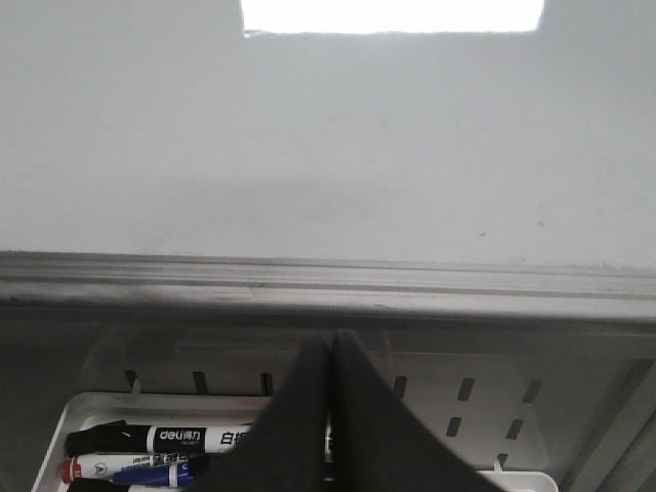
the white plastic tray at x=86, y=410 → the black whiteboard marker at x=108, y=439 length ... 27 mm.
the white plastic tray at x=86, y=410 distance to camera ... 308 mm.
